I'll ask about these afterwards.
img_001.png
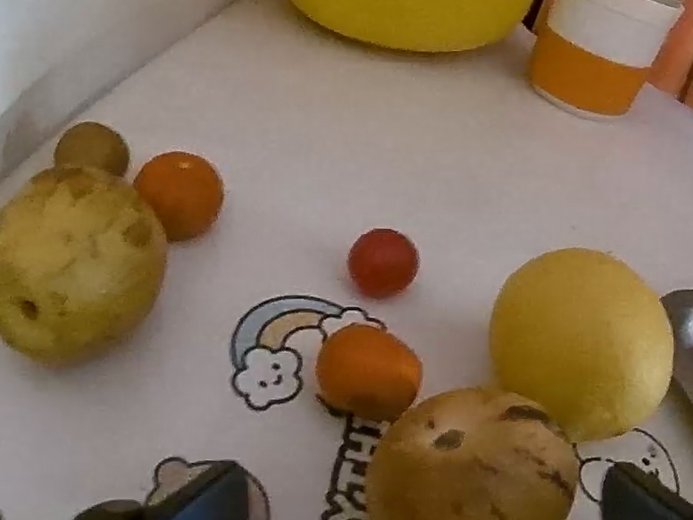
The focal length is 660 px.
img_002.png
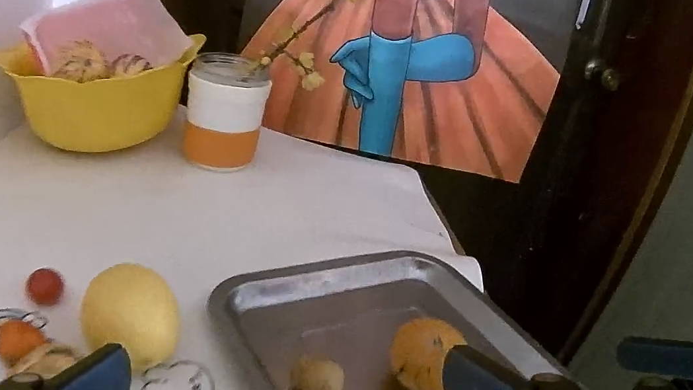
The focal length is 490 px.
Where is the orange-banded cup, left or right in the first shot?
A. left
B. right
B.
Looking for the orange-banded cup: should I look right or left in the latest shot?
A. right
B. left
B.
